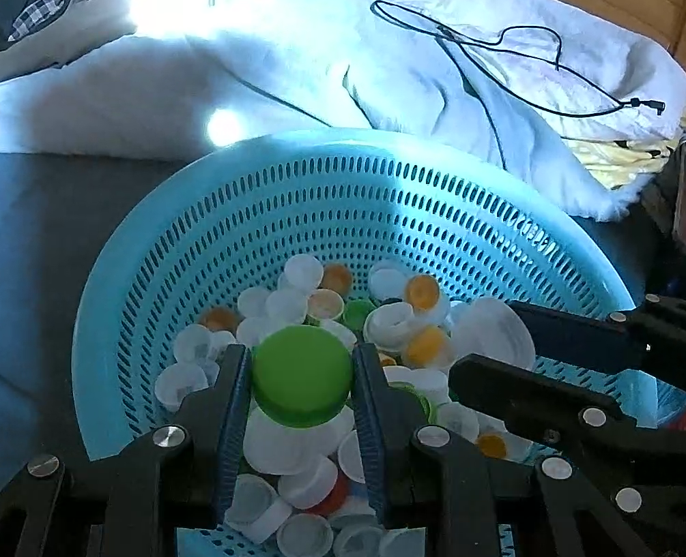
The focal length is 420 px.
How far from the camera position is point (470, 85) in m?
0.490

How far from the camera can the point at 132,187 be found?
1.353ft

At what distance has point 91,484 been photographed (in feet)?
0.210

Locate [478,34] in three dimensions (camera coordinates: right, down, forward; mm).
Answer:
(253, -424, 624)

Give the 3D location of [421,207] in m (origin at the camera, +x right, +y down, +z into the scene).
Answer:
(0.070, -0.062, 0.363)

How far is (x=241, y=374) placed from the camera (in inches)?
4.11

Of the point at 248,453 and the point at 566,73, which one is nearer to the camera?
the point at 248,453

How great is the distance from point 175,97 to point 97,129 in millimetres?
108

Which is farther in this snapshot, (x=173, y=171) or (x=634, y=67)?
(x=634, y=67)

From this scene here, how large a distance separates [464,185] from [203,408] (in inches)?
12.06

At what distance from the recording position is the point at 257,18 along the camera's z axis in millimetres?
537

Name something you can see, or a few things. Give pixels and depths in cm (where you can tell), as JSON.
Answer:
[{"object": "green cap", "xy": [302, 374], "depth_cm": 11.2}, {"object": "crumpled white duvet", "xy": [295, 64], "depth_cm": 45.4}, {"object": "round turquoise basket", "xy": [363, 200], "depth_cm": 36.1}, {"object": "white cap", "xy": [499, 337], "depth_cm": 13.1}, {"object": "black cable", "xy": [534, 64]}]

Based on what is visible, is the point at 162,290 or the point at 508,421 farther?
the point at 162,290

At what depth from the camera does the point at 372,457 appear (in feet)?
0.277

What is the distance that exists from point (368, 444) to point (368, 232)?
30.3 cm

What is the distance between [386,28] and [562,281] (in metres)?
0.432

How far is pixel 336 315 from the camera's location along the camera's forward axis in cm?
32.8

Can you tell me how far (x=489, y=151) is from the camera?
0.463 meters
